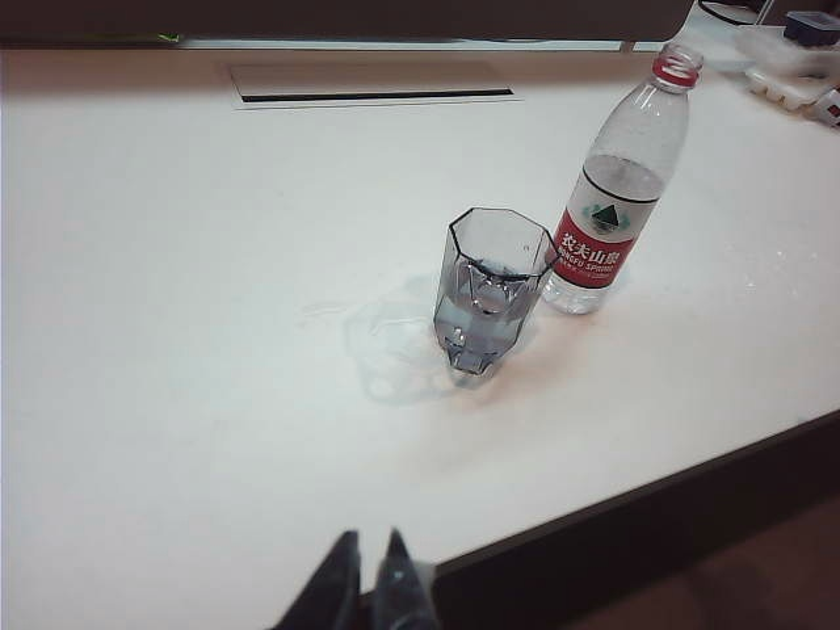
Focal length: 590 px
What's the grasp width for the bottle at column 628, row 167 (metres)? I'd estimate 0.062 metres.
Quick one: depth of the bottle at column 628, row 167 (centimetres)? I'd estimate 44.0 centimetres.
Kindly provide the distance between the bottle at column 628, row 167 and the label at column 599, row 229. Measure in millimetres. approx 54 millimetres
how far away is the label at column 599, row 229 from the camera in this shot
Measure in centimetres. Somewhere near 47.5 centimetres.
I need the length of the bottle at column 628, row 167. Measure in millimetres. It's about 225 millimetres long.
